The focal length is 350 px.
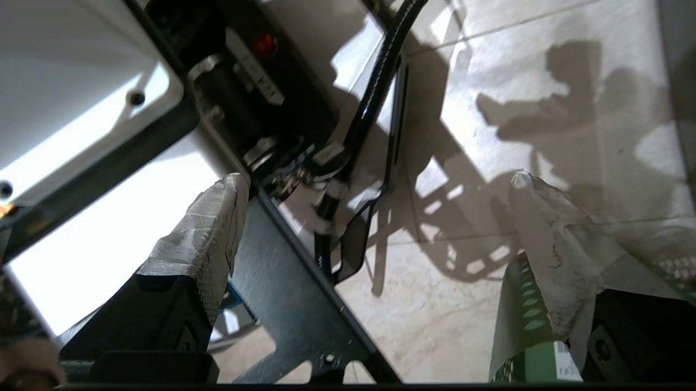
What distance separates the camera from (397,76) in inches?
15.45

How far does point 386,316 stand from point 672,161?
58.0cm

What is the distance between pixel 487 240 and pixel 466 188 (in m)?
0.109

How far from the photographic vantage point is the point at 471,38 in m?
0.587

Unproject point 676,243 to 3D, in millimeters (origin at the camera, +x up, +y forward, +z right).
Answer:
(-76, 551, 524)

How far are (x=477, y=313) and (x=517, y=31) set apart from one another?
20.70 inches

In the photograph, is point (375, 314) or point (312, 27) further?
point (375, 314)

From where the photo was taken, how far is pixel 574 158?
22.66 inches

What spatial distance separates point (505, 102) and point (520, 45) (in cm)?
9.2

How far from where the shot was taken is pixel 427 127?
0.651 m

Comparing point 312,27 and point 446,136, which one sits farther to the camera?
point 446,136

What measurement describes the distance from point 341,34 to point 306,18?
50 mm

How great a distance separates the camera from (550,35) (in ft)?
1.787

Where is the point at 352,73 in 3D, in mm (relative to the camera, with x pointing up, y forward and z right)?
(142, 403, 4)

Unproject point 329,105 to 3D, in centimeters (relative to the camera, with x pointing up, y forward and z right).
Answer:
(11.0, 42.6, -2.3)

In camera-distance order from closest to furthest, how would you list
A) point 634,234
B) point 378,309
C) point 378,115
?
1. point 378,115
2. point 634,234
3. point 378,309

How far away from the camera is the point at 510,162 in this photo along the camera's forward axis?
2.011 feet

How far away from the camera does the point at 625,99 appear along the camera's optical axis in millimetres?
529

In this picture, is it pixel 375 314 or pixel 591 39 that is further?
pixel 375 314

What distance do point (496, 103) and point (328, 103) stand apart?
1.088 ft

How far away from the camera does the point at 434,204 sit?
68.1 centimetres

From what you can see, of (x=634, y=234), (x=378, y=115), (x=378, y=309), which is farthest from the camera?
(x=378, y=309)

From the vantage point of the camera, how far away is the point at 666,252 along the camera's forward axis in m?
0.560
